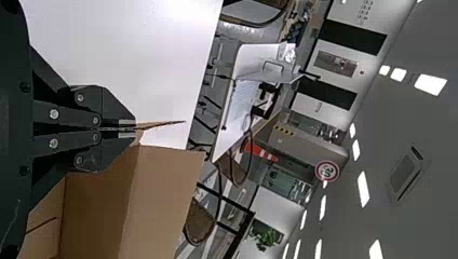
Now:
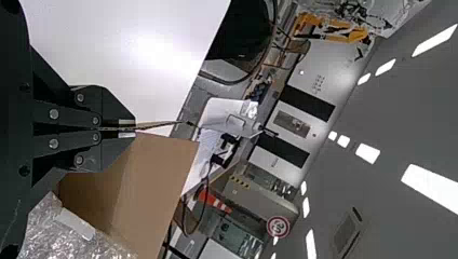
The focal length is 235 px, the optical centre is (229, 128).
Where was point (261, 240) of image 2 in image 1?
[311, 184]
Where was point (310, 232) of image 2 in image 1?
[362, 174]
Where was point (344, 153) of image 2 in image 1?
[399, 88]
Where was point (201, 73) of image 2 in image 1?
[227, 19]
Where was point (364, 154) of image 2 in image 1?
[425, 86]
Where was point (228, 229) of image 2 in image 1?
[276, 176]
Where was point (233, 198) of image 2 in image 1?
[279, 146]
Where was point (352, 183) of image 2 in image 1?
[410, 120]
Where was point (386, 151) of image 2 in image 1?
[456, 79]
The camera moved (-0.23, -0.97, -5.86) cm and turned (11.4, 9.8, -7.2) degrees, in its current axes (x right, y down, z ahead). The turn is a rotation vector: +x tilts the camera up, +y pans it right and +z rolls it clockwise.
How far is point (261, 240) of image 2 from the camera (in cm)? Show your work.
Match in image 1: (311, 184)
Lens distortion: small
Without the rotation = (311, 184) rotated by (-11.4, -9.8, 7.2) degrees = (262, 241)
Parallax in x = 262 - 261 = 1 px, too small to triangulate
Depth by eye ≈ 1211.7 cm
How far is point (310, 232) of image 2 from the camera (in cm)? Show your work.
Match in image 1: (362, 174)
Lens distortion: small
Without the rotation = (362, 174) rotated by (-11.4, -9.8, 7.2) degrees = (310, 234)
Parallax in y = 234 - 232 = 2 px, too small to triangulate
Depth by eye ≈ 570.3 cm
